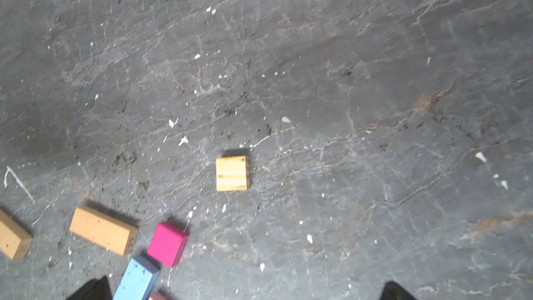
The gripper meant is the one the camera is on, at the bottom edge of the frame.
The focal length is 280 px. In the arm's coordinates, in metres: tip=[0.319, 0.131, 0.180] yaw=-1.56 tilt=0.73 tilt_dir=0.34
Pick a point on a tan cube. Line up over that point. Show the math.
Tan cube: pixel (231, 172)
Going straight down, the gripper lands at: (292, 233)
Offset right in the picture ≈ -0.054 m
Offset up in the picture ≈ 0.052 m
Picture right, in the arm's axes = (cos(yaw), sin(yaw)) = (cos(-1.56), sin(-1.56)) = (0.011, -1.000)
Picture up, in the arm's axes = (-sin(yaw), cos(yaw)) = (1.000, 0.011)
Move = offset right * picture right + offset up * picture up = -0.054 * (0.011, -1.000) + 0.052 * (1.000, 0.011) = (0.051, 0.055) m
Goal = tip + move = (0.319, 0.131) + (0.051, 0.055) = (0.370, 0.186) m
Length of the move = sqrt(0.051^2 + 0.055^2) = 0.075 m
Lined up before the move (within 0.02 m)? 0.075 >= 0.02, so no
